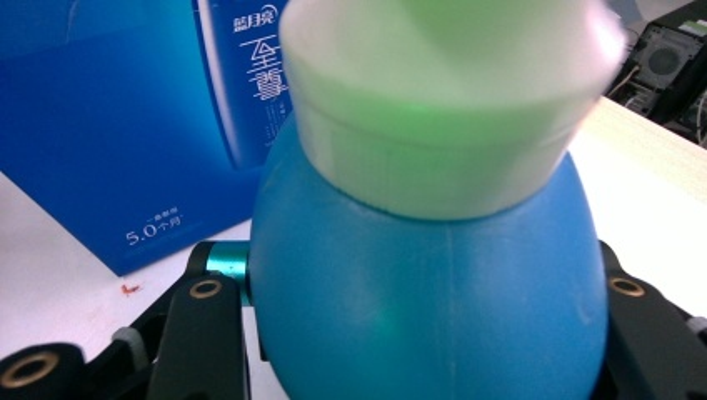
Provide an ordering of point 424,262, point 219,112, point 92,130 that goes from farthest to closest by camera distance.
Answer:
1. point 219,112
2. point 92,130
3. point 424,262

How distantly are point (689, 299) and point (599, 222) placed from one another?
61mm

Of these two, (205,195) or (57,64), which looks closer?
(57,64)

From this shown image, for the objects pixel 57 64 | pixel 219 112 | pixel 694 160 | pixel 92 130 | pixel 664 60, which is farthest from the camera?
pixel 664 60

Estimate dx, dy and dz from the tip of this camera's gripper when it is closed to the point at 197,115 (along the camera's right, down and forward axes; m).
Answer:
(-0.088, -0.049, 0.071)

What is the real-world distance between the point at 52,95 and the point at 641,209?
342 millimetres

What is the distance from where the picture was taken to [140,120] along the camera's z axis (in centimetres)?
17.0

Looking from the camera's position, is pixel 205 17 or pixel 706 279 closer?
pixel 205 17

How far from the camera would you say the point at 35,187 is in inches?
6.51

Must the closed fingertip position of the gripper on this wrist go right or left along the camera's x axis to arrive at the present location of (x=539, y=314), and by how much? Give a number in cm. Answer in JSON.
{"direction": "right", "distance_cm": 2.2}

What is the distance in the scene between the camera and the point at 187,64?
16.4 cm

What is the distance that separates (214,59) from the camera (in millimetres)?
169

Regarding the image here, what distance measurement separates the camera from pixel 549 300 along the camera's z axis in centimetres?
6.0

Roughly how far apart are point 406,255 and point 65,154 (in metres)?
0.174

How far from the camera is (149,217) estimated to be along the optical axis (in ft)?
0.683

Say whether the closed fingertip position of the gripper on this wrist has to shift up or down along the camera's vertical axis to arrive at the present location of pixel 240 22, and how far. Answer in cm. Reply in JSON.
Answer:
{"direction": "up", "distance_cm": 8.7}

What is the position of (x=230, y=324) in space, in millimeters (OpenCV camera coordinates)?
(-24, 24, 71)

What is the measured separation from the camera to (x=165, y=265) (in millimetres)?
233

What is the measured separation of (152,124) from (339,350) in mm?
160

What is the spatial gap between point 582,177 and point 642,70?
119.1 centimetres

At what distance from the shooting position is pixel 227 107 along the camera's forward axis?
0.188m

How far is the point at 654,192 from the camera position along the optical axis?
259 millimetres

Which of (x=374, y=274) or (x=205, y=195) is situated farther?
(x=205, y=195)

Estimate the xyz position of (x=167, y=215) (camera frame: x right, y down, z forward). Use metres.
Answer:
(-0.110, 0.010, 0.214)

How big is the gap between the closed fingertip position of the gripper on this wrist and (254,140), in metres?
0.126

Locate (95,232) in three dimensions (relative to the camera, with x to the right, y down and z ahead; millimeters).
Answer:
(-140, 18, 196)

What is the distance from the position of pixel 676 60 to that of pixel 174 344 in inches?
57.64
